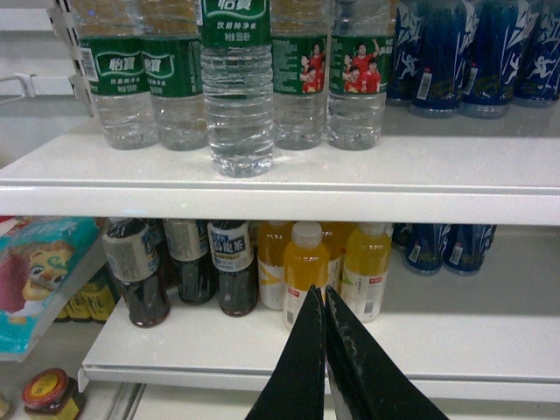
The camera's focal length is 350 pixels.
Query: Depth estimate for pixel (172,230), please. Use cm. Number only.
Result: 51.7
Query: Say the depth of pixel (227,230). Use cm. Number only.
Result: 48.8
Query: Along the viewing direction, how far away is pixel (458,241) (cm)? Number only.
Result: 63.8
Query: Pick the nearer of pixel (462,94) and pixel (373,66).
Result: pixel (373,66)
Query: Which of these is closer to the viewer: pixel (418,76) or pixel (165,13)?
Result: pixel (165,13)
